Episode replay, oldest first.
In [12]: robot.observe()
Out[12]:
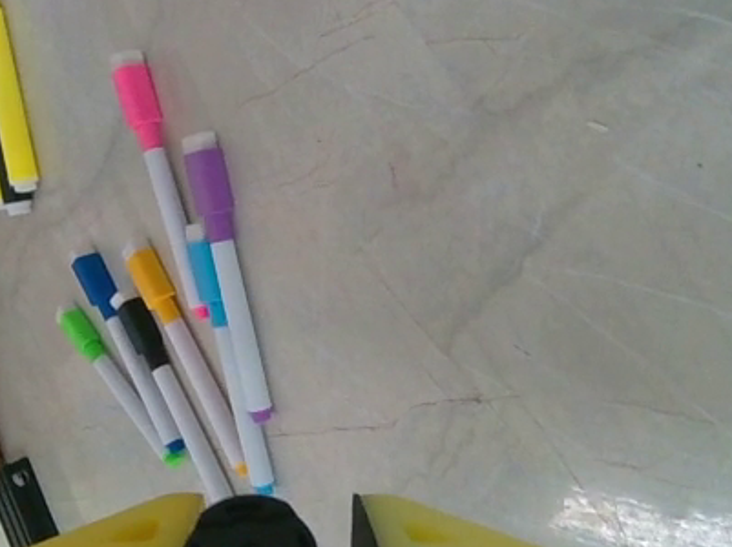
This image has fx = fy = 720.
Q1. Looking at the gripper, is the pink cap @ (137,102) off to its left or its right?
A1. left

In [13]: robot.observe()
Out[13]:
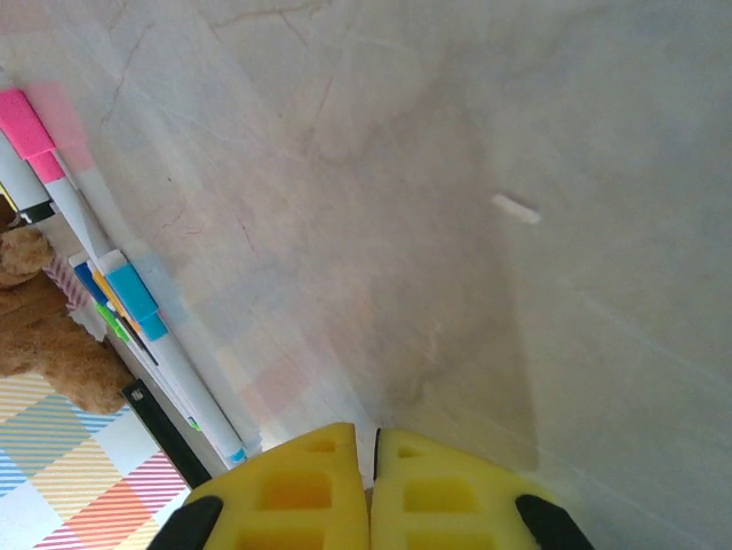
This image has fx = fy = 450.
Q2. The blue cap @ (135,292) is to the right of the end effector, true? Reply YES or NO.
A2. NO

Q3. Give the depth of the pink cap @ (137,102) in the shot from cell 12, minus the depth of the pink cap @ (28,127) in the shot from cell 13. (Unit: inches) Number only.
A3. 4.5

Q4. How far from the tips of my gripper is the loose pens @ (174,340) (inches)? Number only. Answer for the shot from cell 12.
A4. 8.9

